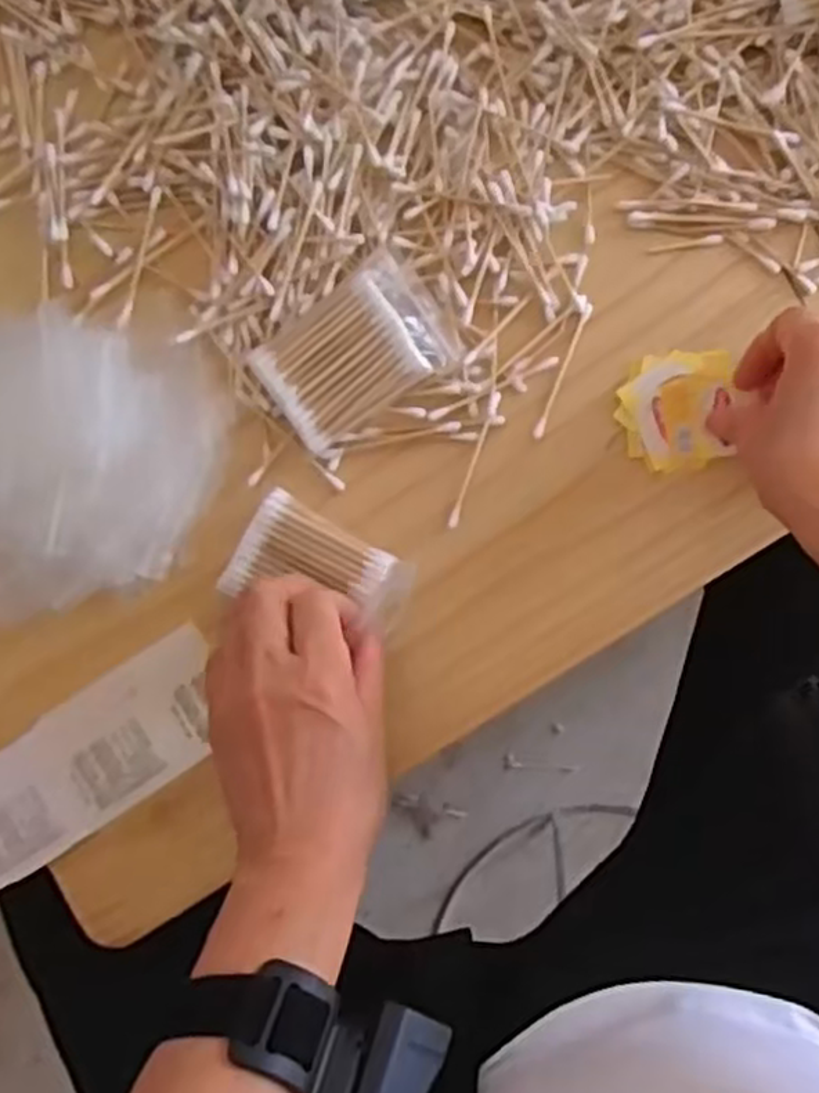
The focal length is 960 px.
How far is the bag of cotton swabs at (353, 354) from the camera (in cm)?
47.4
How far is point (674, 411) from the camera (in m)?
0.47
